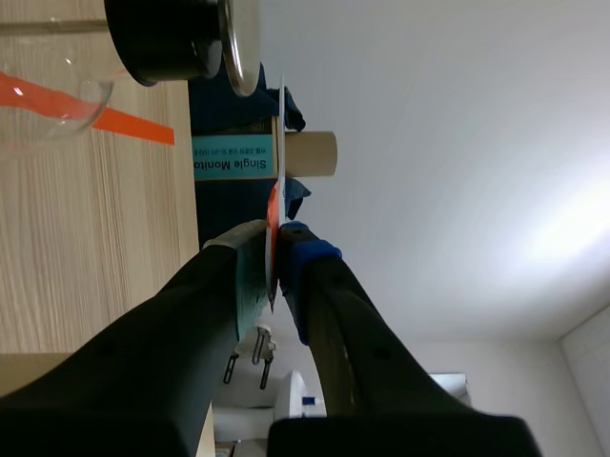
1. camera distance: the cap near (238, 42) less than point (421, 224)?
Yes
2. distance camera point (296, 231)
Tell me briefly.
Estimated at 0.12 m.
3. Depth of point (443, 268) from the viewer? Tell me briefly.
I'd say 1.71 m.
4. Is it the case that point (453, 268) is closer to the camera than point (215, 107)?
No
5. which is deeper point (449, 349) or point (404, 130)
Tell me briefly.
Farther: point (449, 349)
6. How far off is point (453, 268) from the cap near (238, 42)? Tell me briefly.
roughly 1.75 m
7. What is the direct line distance between point (443, 268) and point (421, 224)? Tell me briefly.
Around 0.36 m, point to point.
